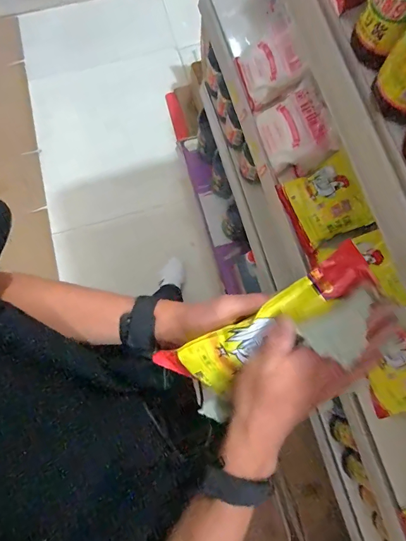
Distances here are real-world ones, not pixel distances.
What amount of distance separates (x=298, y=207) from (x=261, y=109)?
0.763ft

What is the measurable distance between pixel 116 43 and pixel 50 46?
32.6 centimetres

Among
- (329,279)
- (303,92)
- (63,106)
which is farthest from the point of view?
(63,106)

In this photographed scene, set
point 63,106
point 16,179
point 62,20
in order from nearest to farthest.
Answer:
point 16,179, point 62,20, point 63,106

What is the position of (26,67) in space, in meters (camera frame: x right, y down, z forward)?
(-0.882, -1.018, 1.814)

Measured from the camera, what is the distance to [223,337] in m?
0.33

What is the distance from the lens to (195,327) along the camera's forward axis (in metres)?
0.35

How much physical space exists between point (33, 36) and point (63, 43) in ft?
0.46

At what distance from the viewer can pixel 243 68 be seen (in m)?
0.77

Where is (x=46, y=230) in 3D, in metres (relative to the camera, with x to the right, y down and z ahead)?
(-0.693, -0.178, 1.603)

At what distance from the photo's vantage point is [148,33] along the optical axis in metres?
1.83

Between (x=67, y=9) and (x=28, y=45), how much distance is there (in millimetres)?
259

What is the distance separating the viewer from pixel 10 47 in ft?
5.80

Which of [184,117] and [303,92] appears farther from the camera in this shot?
[184,117]

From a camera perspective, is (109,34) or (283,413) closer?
(283,413)

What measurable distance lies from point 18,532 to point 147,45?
2072 millimetres

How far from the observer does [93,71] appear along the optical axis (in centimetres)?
188.4

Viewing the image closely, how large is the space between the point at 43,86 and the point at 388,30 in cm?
198.6

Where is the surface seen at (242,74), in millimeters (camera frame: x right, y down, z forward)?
(85, -421, 779)

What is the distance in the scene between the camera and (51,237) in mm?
1609

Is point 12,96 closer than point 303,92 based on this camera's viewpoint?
No

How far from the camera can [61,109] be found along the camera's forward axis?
6.446 ft

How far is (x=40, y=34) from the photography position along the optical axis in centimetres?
178.8
